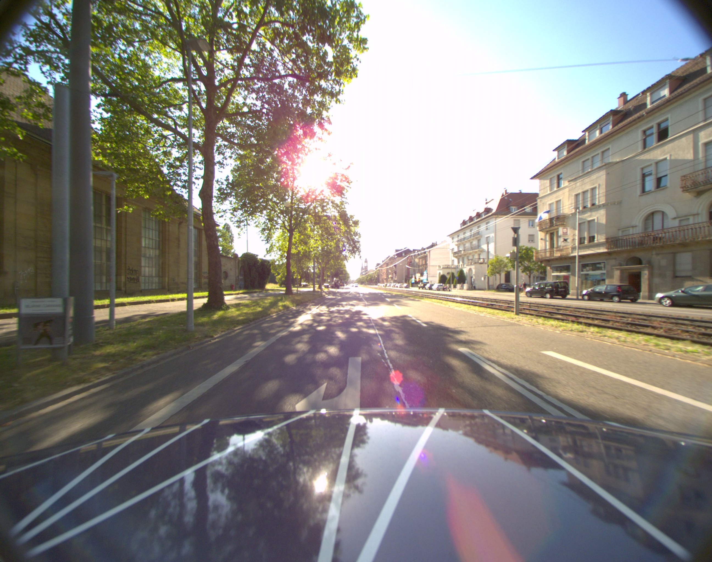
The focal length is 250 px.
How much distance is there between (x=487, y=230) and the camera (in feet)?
183

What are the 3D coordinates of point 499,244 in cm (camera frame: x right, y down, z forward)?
(3026, -832, 5309)

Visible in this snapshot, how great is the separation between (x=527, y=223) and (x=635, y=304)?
4134 centimetres

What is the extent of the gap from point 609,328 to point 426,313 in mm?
6471

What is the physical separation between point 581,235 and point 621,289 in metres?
9.02

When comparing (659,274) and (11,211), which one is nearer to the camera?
(11,211)

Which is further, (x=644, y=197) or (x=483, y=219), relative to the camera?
(x=483, y=219)

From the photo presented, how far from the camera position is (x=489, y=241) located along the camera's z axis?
55164mm

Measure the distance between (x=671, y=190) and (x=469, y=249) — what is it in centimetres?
4498

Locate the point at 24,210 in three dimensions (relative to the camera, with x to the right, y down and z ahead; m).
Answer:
(-15.81, -3.47, 11.88)

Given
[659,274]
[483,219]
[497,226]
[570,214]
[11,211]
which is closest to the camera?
[11,211]

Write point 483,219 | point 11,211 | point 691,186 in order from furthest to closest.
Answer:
point 483,219
point 691,186
point 11,211

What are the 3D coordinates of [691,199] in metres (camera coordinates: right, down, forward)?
(24.45, -6.19, 18.30)

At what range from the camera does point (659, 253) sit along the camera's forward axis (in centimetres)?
2018

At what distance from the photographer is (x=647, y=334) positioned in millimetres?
7328

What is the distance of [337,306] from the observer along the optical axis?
1768cm

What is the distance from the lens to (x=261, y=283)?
43690 mm

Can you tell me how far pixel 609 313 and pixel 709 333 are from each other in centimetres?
491

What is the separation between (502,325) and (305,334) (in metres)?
6.77

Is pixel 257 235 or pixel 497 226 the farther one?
pixel 497 226

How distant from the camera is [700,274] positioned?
17826mm

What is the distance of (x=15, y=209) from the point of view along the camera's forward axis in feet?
37.9

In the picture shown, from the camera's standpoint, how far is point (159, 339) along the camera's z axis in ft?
23.0
